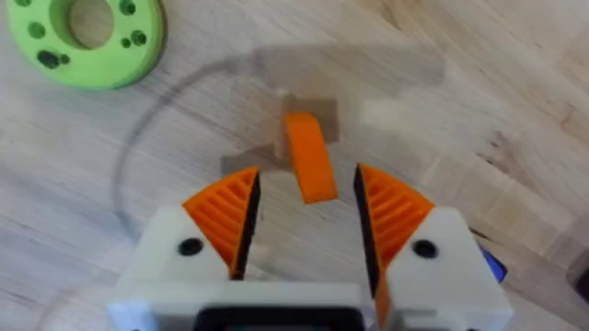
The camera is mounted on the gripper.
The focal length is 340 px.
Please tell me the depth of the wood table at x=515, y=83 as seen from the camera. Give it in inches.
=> I'd estimate 10.9 in.
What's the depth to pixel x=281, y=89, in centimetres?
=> 25.6 cm.
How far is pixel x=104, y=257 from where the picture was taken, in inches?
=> Estimated at 10.7 in.
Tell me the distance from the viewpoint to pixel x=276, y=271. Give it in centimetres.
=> 29.6 cm from the camera.
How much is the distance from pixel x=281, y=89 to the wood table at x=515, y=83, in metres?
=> Somewhere around 0.194 m.
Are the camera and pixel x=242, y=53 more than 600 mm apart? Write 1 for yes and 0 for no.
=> 0
